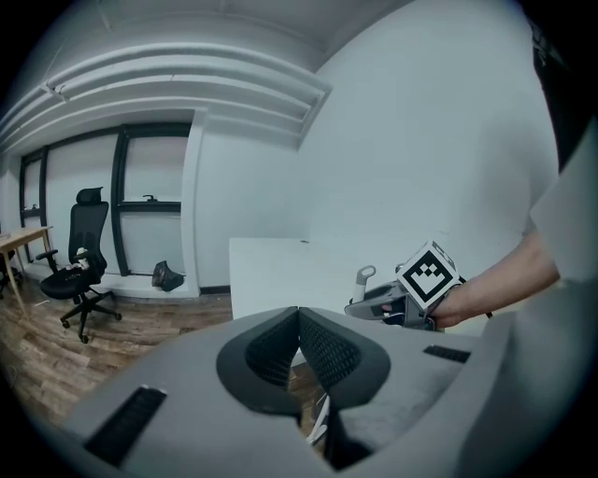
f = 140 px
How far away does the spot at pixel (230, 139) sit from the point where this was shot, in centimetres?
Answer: Looks like 108cm.
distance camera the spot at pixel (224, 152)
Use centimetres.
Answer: That's 110cm.
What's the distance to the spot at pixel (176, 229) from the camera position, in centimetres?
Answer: Maybe 128cm.
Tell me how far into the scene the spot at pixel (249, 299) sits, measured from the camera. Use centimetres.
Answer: The spot at pixel (249, 299) sits about 35cm away.
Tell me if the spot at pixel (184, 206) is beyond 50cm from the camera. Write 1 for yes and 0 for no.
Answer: 1
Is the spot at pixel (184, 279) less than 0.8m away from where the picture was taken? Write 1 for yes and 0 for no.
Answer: 0
